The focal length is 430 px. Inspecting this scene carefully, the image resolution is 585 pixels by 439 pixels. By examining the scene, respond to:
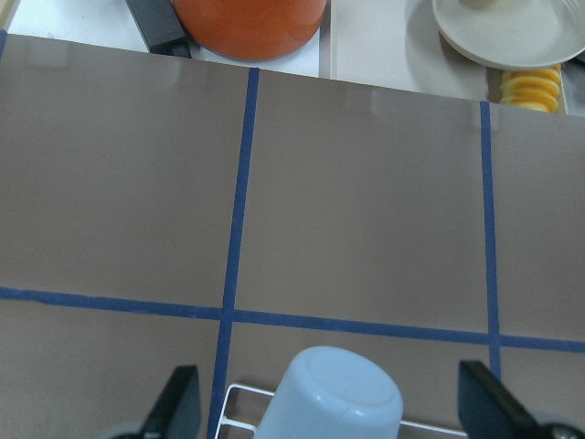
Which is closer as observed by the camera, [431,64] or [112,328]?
[112,328]

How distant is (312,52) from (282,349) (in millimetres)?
351

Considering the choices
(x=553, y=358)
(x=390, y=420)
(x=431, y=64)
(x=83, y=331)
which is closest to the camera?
(x=390, y=420)

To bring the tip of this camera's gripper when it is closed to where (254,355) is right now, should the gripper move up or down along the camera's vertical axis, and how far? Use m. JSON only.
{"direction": "down", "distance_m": 0.054}

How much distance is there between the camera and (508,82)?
517 mm

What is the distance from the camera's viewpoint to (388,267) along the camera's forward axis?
1.259 ft

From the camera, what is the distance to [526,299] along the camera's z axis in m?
0.392

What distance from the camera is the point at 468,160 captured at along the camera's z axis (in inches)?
16.62

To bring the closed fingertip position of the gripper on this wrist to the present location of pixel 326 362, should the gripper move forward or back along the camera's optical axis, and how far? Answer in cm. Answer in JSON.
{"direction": "forward", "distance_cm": 5.3}

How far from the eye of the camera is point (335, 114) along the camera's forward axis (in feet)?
1.372

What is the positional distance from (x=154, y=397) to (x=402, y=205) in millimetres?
270

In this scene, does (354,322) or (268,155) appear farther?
(268,155)

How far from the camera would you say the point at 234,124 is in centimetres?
40.3

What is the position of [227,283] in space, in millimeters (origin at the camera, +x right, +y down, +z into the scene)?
(-57, 55, 363)

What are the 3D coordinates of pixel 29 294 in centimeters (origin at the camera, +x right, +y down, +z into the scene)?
(-21.4, 6.1, 34.2)

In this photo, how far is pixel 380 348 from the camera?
0.364m

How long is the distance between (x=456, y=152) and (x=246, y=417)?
1.022 feet

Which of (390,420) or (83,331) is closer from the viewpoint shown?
(390,420)

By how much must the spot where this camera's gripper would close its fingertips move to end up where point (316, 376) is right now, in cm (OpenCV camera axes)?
(-0.1, 1.7, 4.3)

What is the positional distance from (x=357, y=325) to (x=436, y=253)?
0.100m

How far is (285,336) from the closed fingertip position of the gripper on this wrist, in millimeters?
202

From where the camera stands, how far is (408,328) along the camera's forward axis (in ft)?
1.217

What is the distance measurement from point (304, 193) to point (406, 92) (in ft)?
0.505

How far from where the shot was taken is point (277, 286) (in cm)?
36.7

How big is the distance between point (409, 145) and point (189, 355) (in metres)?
0.279

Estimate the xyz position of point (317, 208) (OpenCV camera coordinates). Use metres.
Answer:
(0.021, -0.011, 0.391)

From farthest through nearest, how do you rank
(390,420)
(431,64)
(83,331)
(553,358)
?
(431,64), (553,358), (83,331), (390,420)
